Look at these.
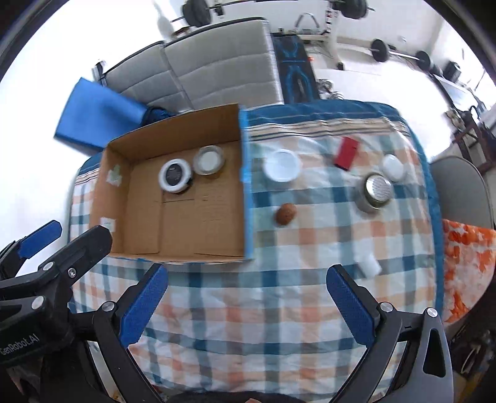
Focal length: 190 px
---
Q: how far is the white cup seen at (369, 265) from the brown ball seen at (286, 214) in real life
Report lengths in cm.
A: Approximately 17.3cm
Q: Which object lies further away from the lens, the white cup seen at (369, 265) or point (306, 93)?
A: Point (306, 93)
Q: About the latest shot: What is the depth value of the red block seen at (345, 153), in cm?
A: Approximately 31.3cm
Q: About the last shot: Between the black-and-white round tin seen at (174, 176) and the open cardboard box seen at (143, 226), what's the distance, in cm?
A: Approximately 13.3cm
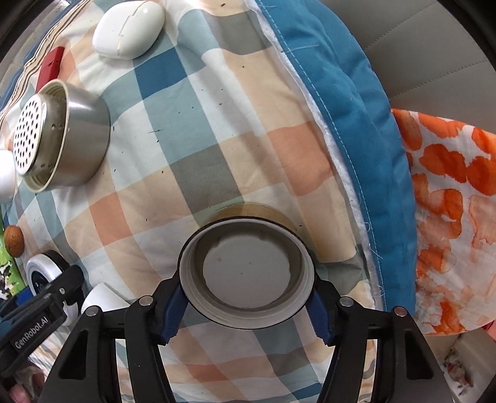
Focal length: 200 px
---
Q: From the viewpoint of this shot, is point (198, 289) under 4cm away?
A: No
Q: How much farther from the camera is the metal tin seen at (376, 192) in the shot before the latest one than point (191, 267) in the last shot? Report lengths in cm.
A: 16.9cm
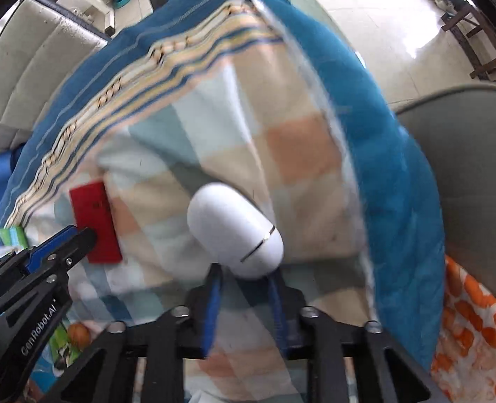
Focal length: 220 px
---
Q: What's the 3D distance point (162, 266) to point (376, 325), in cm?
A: Approximately 11.8cm
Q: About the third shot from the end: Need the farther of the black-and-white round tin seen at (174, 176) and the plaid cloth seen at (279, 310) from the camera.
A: The black-and-white round tin
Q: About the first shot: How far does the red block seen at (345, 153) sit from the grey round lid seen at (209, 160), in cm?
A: Approximately 25.8cm
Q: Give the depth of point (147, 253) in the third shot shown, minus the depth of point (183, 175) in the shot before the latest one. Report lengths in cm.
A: 2.4cm
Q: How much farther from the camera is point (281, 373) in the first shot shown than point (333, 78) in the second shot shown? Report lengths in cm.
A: 18.3cm
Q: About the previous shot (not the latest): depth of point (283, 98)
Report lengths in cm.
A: Approximately 8.5cm
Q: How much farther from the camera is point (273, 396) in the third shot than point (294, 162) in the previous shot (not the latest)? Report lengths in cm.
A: 3.4cm
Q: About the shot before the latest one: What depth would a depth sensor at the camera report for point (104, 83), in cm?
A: Approximately 8.8cm
